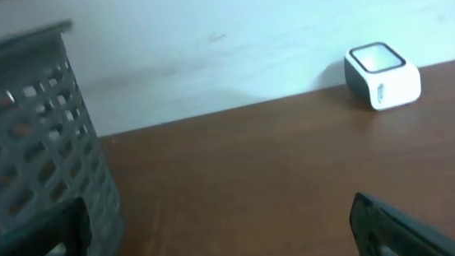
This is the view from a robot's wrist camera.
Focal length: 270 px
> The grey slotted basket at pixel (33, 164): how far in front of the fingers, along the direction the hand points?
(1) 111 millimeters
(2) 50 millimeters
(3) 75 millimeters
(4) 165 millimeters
1
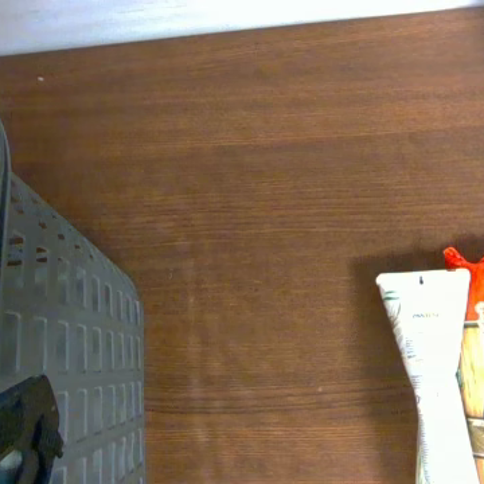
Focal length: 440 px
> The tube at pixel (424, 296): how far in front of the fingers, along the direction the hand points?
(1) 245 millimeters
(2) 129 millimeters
1
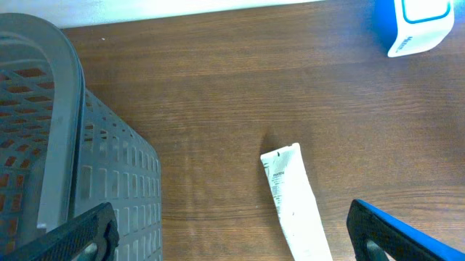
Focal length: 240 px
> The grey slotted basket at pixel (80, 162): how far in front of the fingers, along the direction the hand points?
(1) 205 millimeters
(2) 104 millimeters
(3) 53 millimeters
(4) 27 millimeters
3
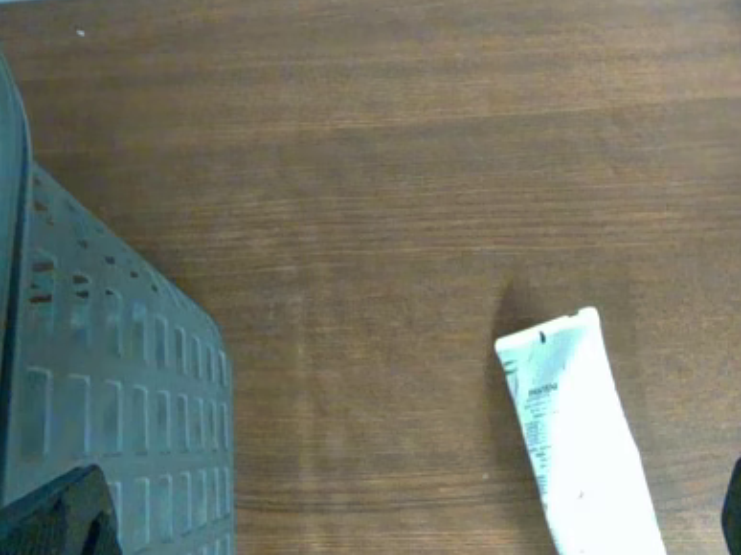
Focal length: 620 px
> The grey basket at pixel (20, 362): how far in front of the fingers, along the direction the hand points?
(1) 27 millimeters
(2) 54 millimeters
2
